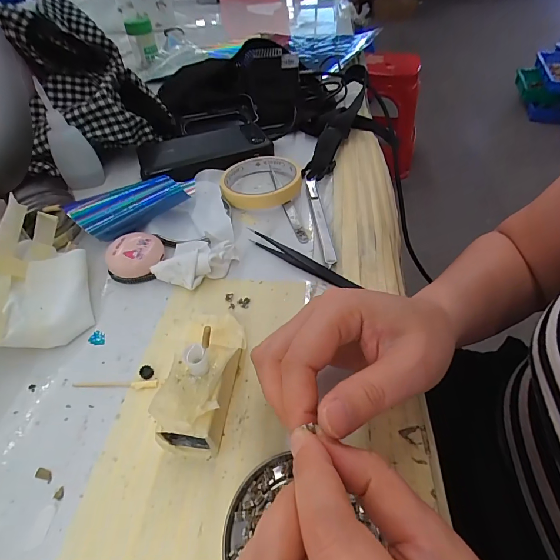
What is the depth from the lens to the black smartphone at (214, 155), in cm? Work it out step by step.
Opposite edges: (140, 168), (272, 141)
Actual size across the line of sight: about 16.4 cm
Apparent size = sqrt((272 - 140)^2 + (168 - 141)^2) = 135 px
Focal length: about 350 px
Distance = focal length * actual size / apparent size = 350 * 16.4 / 135 = 42.5 cm
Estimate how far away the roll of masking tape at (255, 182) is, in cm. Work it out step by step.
Opposite edges: (220, 188), (302, 177)
Actual size across the line of sight: about 9.1 cm
Apparent size = sqrt((302 - 220)^2 + (188 - 177)^2) = 83 px
Distance = focal length * actual size / apparent size = 350 * 9.1 / 83 = 38.4 cm
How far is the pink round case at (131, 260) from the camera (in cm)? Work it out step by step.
Opposite edges: (105, 257), (163, 257)
Actual size across the line of sight: about 5.2 cm
Apparent size = 163 - 105 = 58 px
Distance = focal length * actual size / apparent size = 350 * 5.2 / 58 = 31.4 cm
